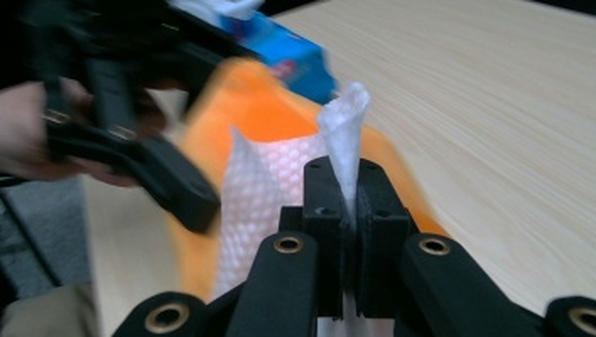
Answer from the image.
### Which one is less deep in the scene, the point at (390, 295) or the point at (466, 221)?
That would be the point at (390, 295).

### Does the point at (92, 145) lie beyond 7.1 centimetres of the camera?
yes

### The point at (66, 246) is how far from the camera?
Close to 114.6 centimetres.

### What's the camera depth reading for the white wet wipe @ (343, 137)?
The white wet wipe @ (343, 137) sits about 9.5 centimetres away.

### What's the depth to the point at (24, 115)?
Maybe 20.7 centimetres.

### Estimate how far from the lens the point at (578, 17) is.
Maybe 44.4 centimetres.

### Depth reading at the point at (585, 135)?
The camera is 29.2 centimetres from the point at (585, 135).

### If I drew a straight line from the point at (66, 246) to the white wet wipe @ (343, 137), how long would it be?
130.3 centimetres or so.

